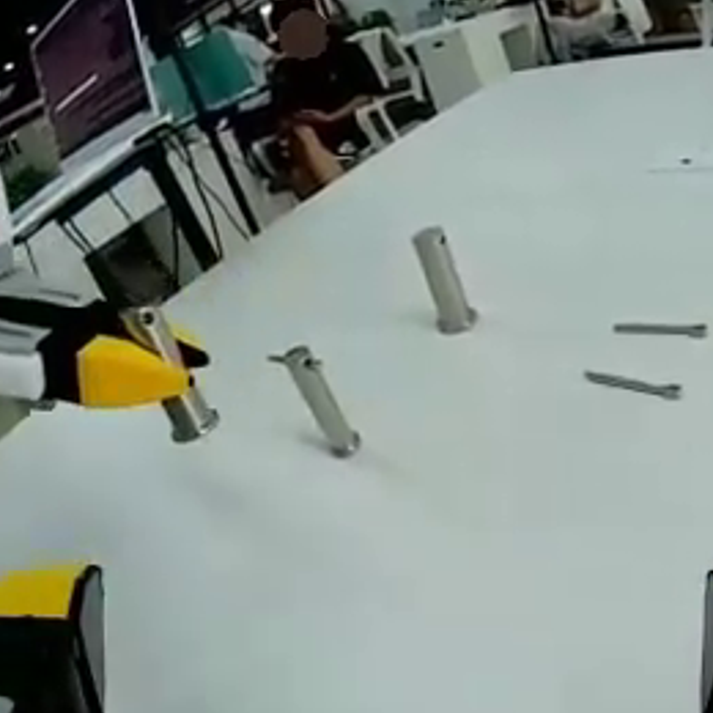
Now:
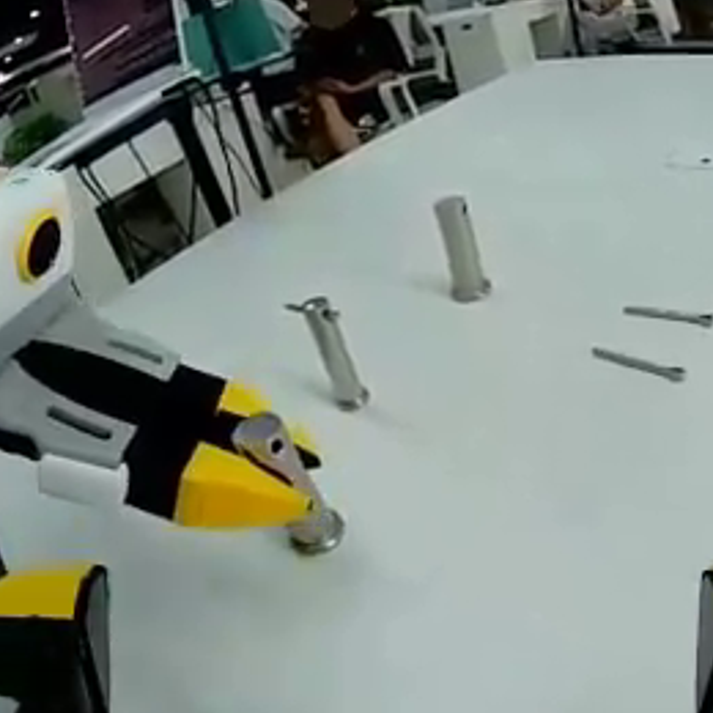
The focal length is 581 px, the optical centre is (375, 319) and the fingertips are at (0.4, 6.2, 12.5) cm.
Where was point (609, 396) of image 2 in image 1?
[601, 419]
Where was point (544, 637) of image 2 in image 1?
[546, 673]
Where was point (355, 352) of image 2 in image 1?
[341, 399]
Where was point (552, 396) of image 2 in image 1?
[543, 424]
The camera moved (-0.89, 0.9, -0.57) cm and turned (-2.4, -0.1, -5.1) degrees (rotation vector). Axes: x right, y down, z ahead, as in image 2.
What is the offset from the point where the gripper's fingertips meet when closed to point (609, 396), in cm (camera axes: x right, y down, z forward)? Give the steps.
Same point in image 1: (601, 419)
Lens distortion: too large to triangulate
Depth ≈ 25.7 cm
Right of the camera ≈ 11.0 cm
Down from the camera ≈ 3.6 cm
Offset = (right, down, depth) − fingertips = (11.0, 3.6, 25.7) − (0.4, 6.2, 12.5) = (10.6, -2.6, 13.2) cm
Would closing now pinch that exact spot? no
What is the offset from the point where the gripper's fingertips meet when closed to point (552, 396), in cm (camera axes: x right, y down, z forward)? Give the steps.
Same point in image 1: (543, 424)
Lens distortion: too large to triangulate
Depth ≈ 27.0 cm
Right of the camera ≈ 8.6 cm
Down from the camera ≈ 3.7 cm
Offset = (right, down, depth) − fingertips = (8.6, 3.7, 27.0) − (0.4, 6.2, 12.5) = (8.2, -2.5, 14.5) cm
Would closing now pinch that exact spot? no
